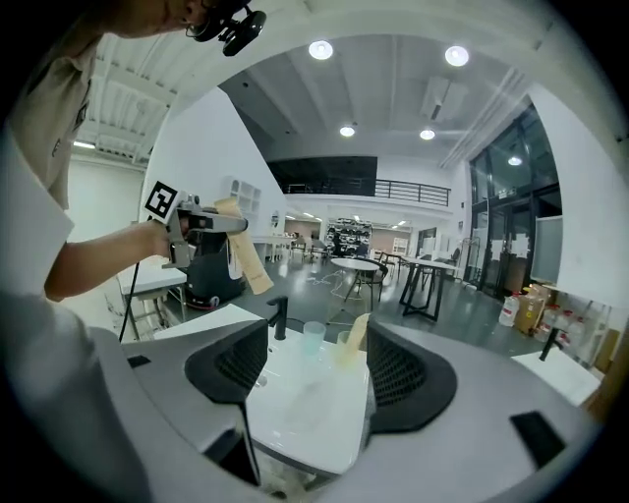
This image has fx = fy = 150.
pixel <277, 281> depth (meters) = 2.69
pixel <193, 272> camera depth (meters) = 1.26
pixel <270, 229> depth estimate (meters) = 4.38
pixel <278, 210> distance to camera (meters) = 4.71
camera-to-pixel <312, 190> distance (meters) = 7.29
